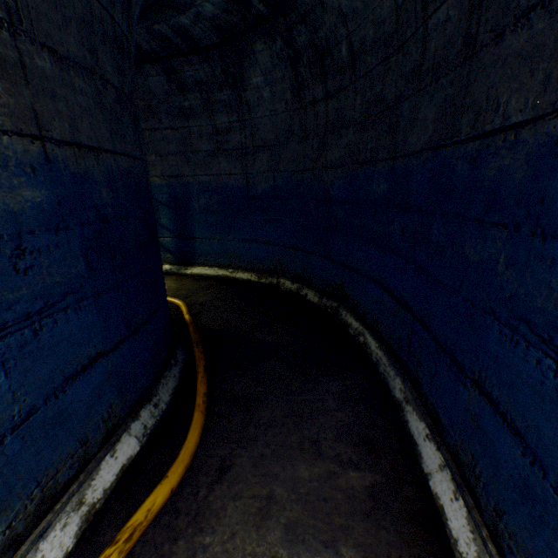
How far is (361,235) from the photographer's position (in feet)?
8.49

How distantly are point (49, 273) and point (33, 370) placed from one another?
0.37 m

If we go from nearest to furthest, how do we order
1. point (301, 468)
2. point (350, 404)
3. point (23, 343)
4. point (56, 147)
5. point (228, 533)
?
point (23, 343), point (56, 147), point (228, 533), point (301, 468), point (350, 404)

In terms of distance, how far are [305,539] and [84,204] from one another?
68.5 inches

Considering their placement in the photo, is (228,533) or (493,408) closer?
(493,408)

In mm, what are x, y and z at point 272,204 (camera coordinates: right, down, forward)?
(-91, -1033, 3867)

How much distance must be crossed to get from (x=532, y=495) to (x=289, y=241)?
3.26m

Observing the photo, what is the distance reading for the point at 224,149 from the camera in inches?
159

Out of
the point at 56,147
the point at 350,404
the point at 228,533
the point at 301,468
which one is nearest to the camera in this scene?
the point at 56,147

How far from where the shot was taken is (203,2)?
2.64 m

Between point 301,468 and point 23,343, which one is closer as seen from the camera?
point 23,343

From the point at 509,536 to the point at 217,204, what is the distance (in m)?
4.33

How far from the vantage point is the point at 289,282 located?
13.0ft

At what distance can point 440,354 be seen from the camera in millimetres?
1440

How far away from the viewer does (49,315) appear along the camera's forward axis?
1.10 m

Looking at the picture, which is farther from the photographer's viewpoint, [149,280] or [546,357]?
[149,280]

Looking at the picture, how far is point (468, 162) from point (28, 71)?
1753 millimetres

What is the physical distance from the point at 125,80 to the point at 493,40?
1818mm

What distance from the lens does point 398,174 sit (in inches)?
77.0

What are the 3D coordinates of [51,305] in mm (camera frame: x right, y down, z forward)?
(-905, 106, 1112)

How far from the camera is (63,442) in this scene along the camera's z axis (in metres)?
1.18

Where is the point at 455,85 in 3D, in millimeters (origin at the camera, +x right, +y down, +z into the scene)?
(841, -924, 1329)

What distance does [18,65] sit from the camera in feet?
3.17
